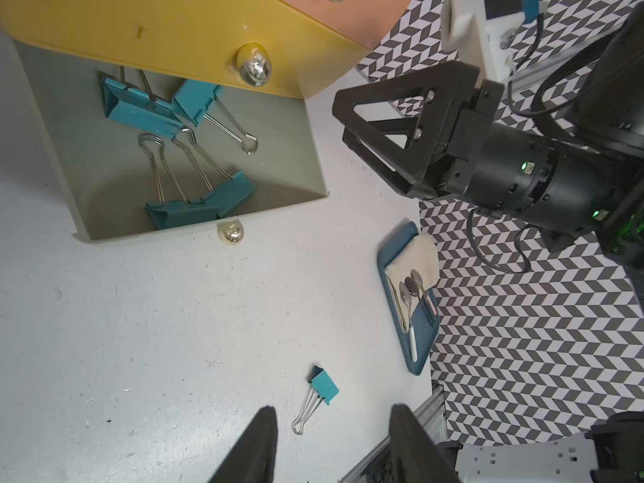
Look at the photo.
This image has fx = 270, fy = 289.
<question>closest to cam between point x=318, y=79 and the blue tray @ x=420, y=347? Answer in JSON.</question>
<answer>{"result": "point x=318, y=79"}</answer>
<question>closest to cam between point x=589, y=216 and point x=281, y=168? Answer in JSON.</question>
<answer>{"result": "point x=589, y=216"}</answer>
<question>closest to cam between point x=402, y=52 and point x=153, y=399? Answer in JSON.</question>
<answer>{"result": "point x=153, y=399"}</answer>
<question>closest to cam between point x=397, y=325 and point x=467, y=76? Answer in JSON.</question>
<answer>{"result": "point x=467, y=76"}</answer>
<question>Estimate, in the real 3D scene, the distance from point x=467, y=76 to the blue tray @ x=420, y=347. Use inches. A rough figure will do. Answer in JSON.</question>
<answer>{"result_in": 24}</answer>
